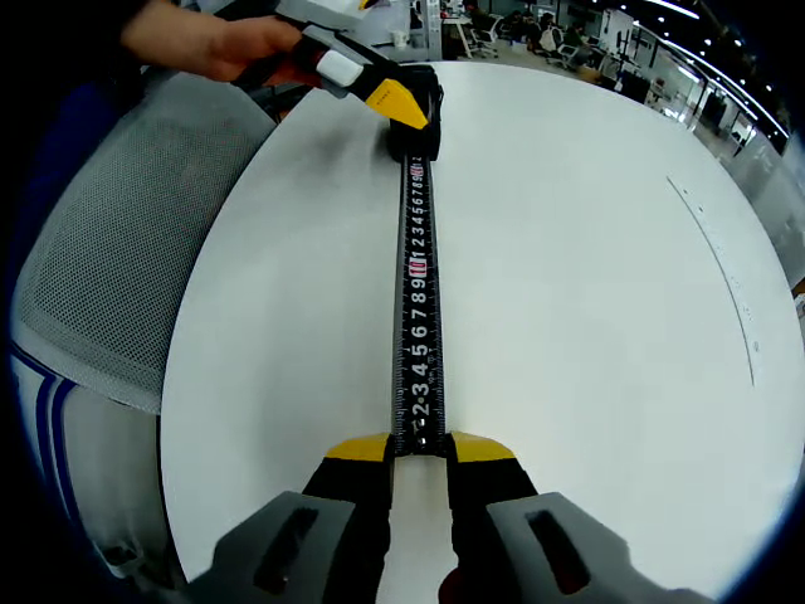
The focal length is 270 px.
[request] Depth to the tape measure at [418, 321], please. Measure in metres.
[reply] Roughly 0.137 m from the viewpoint.
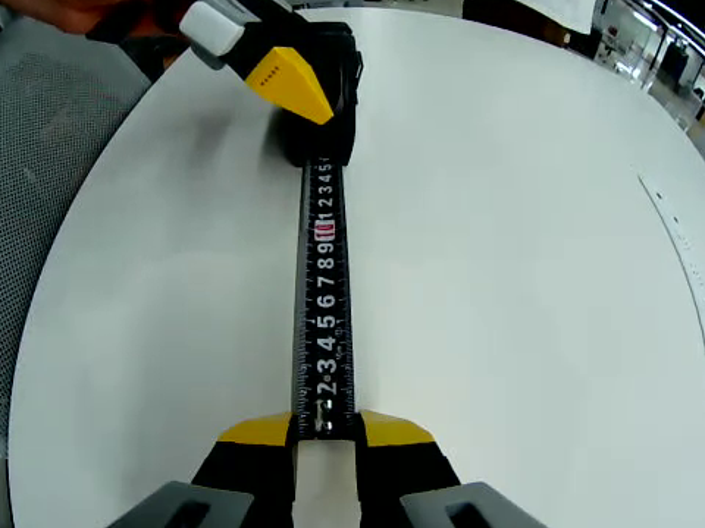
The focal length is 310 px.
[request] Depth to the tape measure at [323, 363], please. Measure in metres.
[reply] Roughly 0.127 m from the viewpoint.
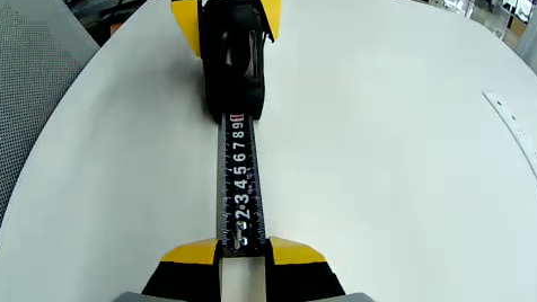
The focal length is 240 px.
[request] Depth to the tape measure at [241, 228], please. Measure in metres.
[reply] Roughly 0.120 m from the viewpoint.
